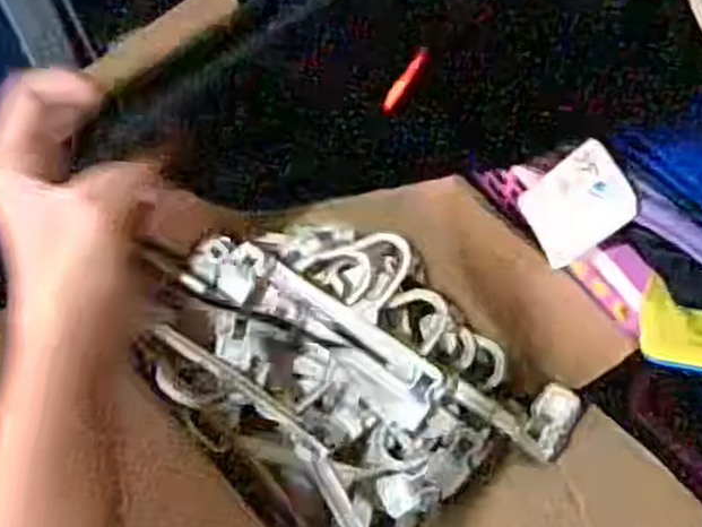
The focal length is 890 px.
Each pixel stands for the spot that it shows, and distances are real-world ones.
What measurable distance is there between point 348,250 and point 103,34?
0.31 meters

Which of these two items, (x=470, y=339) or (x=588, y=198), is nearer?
(x=588, y=198)

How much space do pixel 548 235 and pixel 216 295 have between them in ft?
1.29

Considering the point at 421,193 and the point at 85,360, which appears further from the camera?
the point at 421,193

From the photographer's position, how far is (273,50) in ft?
2.29

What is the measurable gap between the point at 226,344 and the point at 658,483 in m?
0.40

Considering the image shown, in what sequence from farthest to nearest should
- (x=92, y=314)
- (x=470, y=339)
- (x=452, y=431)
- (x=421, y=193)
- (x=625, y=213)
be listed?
(x=421, y=193)
(x=470, y=339)
(x=452, y=431)
(x=625, y=213)
(x=92, y=314)

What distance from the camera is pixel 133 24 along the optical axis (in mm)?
678

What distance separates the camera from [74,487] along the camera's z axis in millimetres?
381

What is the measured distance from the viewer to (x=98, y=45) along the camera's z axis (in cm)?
69.5

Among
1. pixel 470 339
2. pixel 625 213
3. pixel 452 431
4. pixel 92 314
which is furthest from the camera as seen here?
pixel 470 339

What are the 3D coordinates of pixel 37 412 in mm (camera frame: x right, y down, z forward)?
(-127, 60, 363)

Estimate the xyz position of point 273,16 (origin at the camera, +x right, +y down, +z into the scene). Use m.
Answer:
(-0.060, -0.189, 0.685)

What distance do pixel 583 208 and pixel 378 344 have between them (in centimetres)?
32.2

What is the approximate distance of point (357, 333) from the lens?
822 mm

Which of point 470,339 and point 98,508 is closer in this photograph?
point 98,508

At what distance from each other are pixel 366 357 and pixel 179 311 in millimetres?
184

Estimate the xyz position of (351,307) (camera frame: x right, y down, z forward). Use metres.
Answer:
(0.000, 0.040, 0.829)

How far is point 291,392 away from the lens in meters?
0.84

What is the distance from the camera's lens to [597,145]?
0.52 metres

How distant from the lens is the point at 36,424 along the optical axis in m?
0.36

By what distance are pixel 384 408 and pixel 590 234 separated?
1.112 feet

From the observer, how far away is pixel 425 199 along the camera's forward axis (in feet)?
3.11
